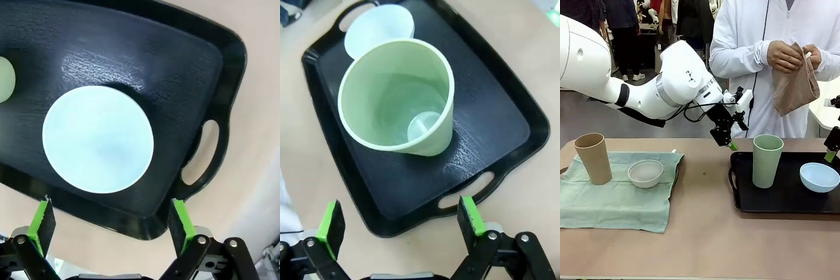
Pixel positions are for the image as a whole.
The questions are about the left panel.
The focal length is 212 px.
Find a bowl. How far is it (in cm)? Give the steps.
Location: (97, 139)
Edge pixels: (42, 139), (153, 139)
Size in pixels = 153 - 42 = 111 px
Physical size: about 11.3 cm
Distance = focal length * physical size / size in pixels = 212 * 11.3 / 111 = 21.6 cm
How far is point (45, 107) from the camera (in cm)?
26.2
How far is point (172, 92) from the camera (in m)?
0.227
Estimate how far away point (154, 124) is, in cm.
24.3
